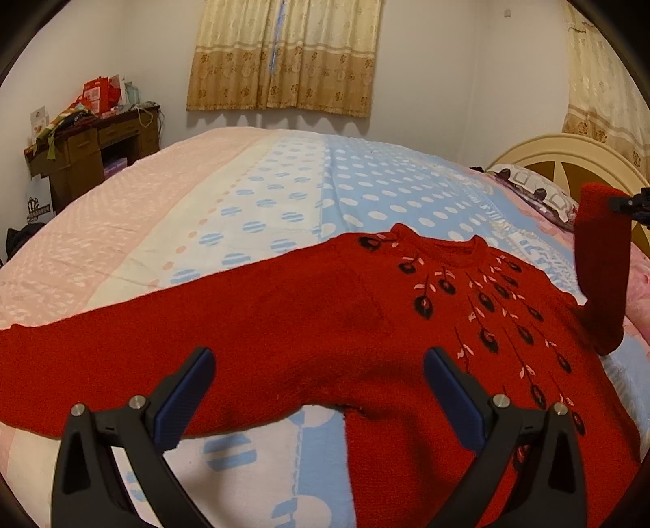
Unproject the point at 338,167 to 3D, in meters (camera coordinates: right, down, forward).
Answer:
(0.051, -0.263, 0.556)

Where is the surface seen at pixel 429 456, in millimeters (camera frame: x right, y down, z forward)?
(66, 106, 107)

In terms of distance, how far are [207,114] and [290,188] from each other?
189.9 cm

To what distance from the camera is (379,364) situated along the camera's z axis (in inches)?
6.05

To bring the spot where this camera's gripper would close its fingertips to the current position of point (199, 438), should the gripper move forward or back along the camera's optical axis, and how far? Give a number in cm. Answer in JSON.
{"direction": "back", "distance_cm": 2.0}

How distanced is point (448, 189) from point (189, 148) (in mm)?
783

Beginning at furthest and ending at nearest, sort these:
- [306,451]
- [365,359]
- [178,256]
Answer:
[178,256]
[365,359]
[306,451]

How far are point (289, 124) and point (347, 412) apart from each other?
81.61 inches

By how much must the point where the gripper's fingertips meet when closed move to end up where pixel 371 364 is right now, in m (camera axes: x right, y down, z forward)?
(0.036, 0.022, 0.023)

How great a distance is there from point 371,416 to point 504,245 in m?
0.422

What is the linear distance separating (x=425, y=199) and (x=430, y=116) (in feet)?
5.908

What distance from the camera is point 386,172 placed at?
60.0 cm

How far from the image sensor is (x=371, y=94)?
152.0 cm

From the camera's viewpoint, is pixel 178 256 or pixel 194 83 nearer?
pixel 178 256

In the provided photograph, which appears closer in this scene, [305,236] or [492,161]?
[305,236]

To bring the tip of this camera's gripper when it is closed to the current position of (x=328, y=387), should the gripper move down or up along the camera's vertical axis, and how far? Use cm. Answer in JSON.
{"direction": "down", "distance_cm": 3.4}

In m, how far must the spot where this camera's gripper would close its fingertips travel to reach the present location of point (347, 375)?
0.037

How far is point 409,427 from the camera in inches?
4.84

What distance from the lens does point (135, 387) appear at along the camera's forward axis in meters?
0.117

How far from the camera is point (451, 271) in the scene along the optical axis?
275mm

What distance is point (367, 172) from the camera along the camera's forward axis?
566mm

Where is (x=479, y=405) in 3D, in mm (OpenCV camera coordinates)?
(54, 43, 62)

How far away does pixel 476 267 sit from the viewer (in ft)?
0.951

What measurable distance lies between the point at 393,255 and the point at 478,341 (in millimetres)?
139

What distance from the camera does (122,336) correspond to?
0.474 ft

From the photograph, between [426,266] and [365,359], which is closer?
[365,359]

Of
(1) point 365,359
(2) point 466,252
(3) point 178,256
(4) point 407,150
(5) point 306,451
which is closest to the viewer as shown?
(5) point 306,451
